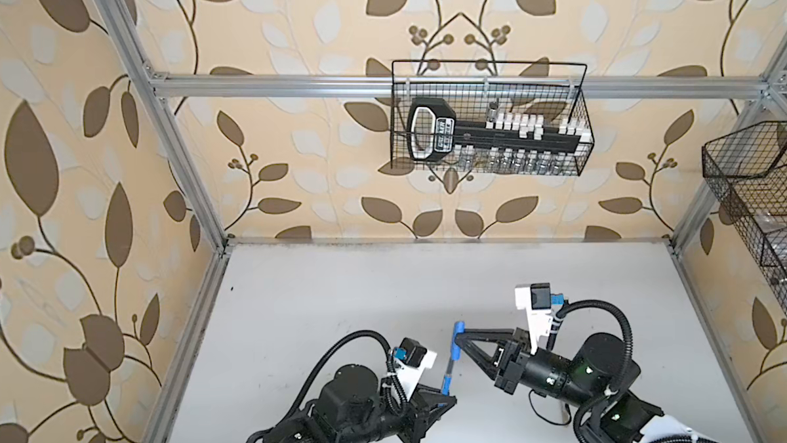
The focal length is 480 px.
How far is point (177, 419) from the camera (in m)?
0.940
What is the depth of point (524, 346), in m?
0.646
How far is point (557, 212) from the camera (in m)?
1.189
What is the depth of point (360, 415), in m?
0.600
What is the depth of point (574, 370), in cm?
58.5
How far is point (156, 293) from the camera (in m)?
1.003
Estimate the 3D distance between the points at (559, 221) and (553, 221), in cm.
1.5
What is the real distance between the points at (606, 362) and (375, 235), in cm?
79.2
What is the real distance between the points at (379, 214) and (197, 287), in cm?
48.7
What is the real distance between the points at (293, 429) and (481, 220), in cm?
77.8
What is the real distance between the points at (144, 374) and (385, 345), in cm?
59.3
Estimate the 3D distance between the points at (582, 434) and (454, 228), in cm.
72.4
